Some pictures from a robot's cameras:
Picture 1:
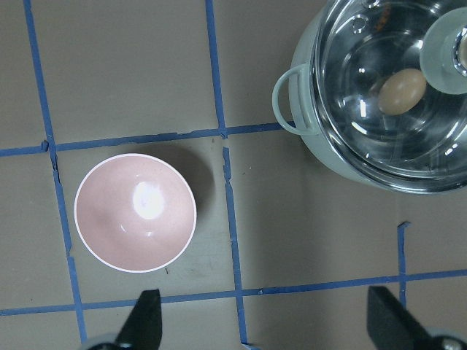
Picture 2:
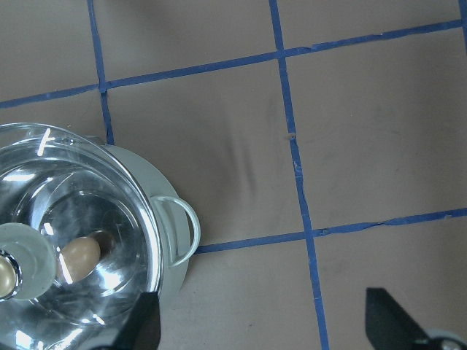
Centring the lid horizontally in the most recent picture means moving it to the right.
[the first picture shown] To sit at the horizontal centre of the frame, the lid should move left.
